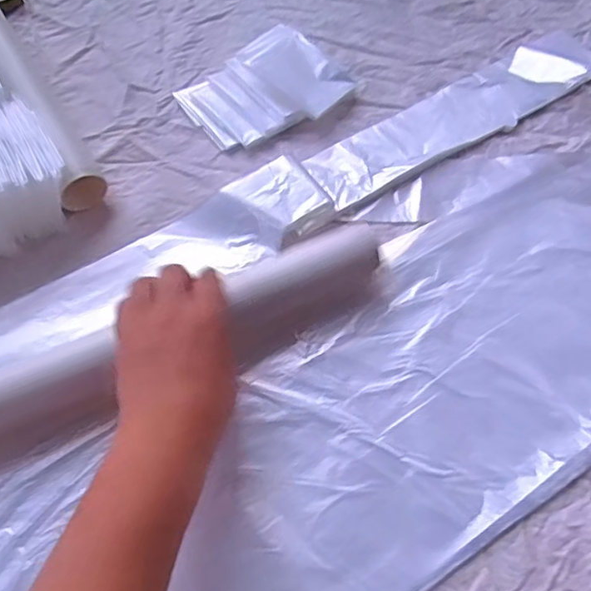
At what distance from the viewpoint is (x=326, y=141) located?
499 mm

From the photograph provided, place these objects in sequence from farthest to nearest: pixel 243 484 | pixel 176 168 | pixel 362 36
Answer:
pixel 362 36 → pixel 176 168 → pixel 243 484

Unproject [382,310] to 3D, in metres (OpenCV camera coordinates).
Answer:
(0.063, 0.011, 0.418)

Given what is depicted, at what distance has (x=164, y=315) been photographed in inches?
13.46

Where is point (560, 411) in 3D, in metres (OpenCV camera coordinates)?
(0.174, 0.076, 0.384)

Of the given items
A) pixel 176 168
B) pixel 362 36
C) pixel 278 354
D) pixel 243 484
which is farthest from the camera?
pixel 362 36

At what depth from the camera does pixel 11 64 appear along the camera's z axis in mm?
494

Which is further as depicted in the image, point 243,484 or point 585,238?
point 585,238

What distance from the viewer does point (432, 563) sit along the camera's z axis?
34.4 cm

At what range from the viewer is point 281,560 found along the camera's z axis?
0.346 m

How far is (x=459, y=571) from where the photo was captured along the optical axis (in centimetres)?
34.6

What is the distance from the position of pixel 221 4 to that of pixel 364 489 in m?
0.495

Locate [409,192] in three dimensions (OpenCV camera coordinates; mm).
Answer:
(93, -85, 474)

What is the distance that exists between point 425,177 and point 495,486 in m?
0.247

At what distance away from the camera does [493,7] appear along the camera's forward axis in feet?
1.917

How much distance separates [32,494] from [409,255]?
30.3cm

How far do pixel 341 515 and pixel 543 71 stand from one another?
0.422 metres

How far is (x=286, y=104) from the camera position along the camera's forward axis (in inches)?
19.51

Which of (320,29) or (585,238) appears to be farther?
(320,29)

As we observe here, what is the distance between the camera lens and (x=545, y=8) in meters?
0.583

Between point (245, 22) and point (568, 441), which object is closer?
point (568, 441)

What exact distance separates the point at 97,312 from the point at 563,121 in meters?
0.425

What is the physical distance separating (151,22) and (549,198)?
0.417 metres
